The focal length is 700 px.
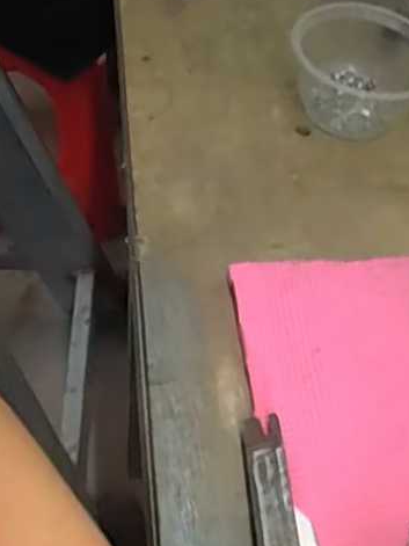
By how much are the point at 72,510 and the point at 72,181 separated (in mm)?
1167

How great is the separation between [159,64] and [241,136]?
10.4 centimetres

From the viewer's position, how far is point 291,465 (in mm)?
387

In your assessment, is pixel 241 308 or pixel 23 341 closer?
pixel 241 308

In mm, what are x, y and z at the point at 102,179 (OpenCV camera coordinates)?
(-212, -195, 1449)

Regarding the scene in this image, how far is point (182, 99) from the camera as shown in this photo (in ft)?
1.828

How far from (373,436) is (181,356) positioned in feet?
0.389

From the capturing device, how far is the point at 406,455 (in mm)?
400

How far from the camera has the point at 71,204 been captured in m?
0.985

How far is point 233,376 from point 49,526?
15.1cm

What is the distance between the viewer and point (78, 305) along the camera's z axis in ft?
3.462

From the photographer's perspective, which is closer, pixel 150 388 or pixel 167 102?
pixel 150 388

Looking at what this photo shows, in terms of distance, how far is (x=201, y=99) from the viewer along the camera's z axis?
1.836 ft

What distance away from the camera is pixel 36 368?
1.149m

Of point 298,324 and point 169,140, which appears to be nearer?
point 298,324

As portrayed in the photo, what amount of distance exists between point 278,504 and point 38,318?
87.1 centimetres

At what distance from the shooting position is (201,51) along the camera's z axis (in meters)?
0.598

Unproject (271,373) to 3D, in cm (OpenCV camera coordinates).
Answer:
(3.9, 5.8, 41.4)

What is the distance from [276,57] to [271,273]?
235 mm

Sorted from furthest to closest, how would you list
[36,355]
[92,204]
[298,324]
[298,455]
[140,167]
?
[92,204], [36,355], [140,167], [298,324], [298,455]

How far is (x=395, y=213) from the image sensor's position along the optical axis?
509 millimetres

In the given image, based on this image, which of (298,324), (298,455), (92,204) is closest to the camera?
(298,455)

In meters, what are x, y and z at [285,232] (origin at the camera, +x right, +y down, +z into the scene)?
(0.057, -0.028, 0.490)
